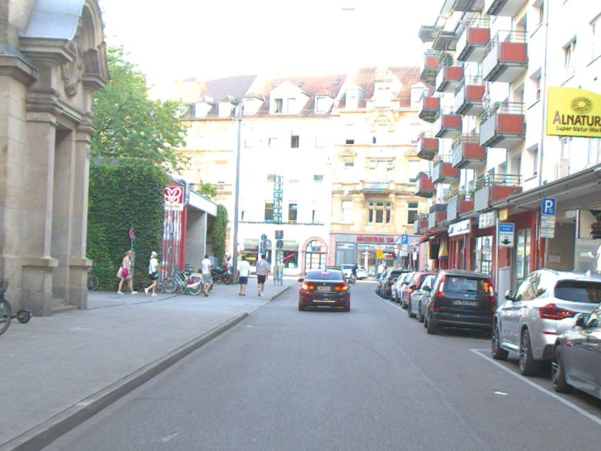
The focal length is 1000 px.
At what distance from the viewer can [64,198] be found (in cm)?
2563

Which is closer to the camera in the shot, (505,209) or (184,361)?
(184,361)

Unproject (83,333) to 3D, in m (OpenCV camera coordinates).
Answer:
(-4.09, 1.95, 19.08)

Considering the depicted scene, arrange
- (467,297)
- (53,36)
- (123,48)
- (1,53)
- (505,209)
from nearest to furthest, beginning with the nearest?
(1,53) < (53,36) < (467,297) < (505,209) < (123,48)

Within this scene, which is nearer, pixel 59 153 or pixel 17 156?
pixel 17 156

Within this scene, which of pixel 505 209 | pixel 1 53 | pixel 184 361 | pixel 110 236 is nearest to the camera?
pixel 184 361

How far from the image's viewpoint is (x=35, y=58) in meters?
22.4

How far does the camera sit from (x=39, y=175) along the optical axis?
22.6 m

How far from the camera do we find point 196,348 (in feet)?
60.3

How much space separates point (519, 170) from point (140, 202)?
1663cm

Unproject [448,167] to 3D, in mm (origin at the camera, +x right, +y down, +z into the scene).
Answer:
(8993, -3383, 60769)

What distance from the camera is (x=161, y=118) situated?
6373 cm

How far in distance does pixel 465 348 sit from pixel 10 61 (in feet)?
36.1

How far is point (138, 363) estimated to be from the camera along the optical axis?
14426 millimetres

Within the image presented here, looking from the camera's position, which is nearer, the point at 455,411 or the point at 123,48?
the point at 455,411

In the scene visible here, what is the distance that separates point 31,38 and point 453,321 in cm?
1157

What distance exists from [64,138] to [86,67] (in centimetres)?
184

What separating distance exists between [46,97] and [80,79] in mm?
2740

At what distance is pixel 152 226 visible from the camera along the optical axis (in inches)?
1718

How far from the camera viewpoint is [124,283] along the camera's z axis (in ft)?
143

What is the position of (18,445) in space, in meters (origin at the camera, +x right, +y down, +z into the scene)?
(-2.22, 1.66, 7.98)

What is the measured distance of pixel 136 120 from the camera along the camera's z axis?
5716cm

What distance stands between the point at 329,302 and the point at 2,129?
15.0 metres
